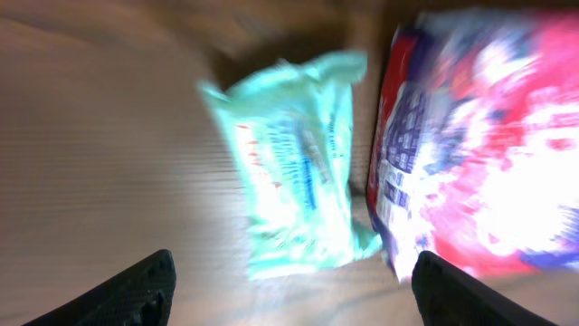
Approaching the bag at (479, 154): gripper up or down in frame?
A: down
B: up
B
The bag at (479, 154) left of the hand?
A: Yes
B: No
B
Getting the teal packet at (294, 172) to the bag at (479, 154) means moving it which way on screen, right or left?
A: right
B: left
A
